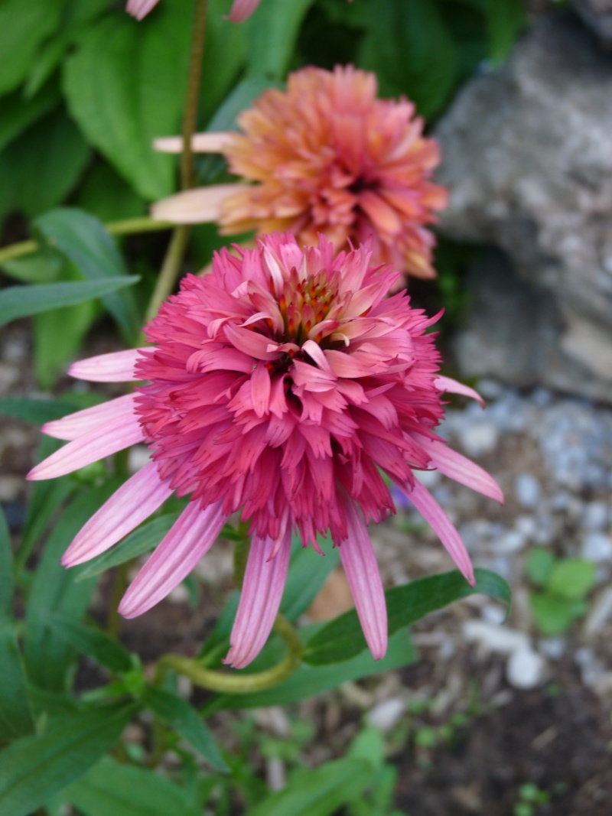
Work out how far the white pebble at x=496, y=636 is from the camera's viewpoint. A rough figure will do. Don't use digits.
Fifty centimetres

Which is nearer to the camera, would you say: the green leaf at x=58, y=594 or the lance-shaped leaf at x=400, y=612?
The lance-shaped leaf

